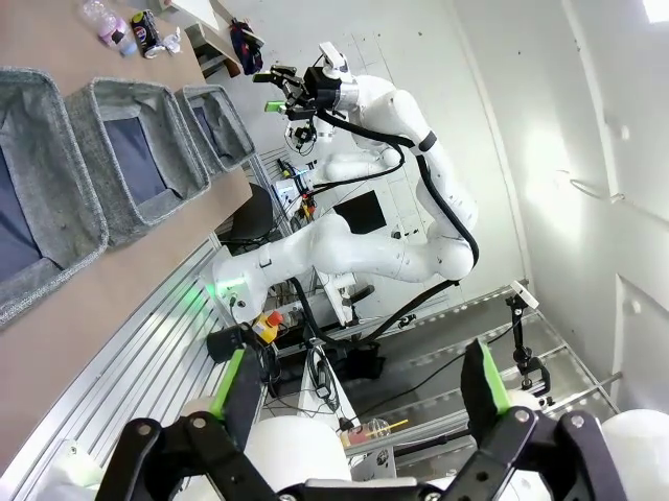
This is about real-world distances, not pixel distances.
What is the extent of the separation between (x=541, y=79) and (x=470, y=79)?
46.13 inches

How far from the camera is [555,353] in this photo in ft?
10.476

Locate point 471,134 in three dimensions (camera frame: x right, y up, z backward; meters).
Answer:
(1.331, 1.215, -3.461)

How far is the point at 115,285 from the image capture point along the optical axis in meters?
0.450

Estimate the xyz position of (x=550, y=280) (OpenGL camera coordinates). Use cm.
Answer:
(211.9, -23.5, -336.3)

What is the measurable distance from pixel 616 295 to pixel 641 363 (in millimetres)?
559

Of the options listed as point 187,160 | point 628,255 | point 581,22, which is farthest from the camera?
point 628,255

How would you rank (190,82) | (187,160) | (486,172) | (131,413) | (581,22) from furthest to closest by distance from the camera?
(486,172) > (581,22) > (190,82) > (187,160) > (131,413)

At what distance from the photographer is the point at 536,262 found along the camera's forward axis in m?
3.597

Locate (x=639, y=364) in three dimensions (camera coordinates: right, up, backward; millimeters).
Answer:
(2202, -790, -2051)

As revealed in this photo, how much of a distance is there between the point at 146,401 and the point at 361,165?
5.652ft

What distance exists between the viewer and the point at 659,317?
5.711 feet

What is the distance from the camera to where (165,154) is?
0.657 metres

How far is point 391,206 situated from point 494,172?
1.140 m

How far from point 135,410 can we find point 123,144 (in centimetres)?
45.9

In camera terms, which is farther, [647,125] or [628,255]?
[628,255]

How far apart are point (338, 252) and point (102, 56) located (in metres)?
0.680

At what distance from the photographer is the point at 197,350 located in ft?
2.723

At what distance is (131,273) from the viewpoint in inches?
19.41

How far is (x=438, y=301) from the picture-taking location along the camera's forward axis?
418.6cm

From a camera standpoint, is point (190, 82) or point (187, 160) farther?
point (190, 82)

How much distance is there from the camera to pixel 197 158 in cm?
67.1

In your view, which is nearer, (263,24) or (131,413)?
(131,413)
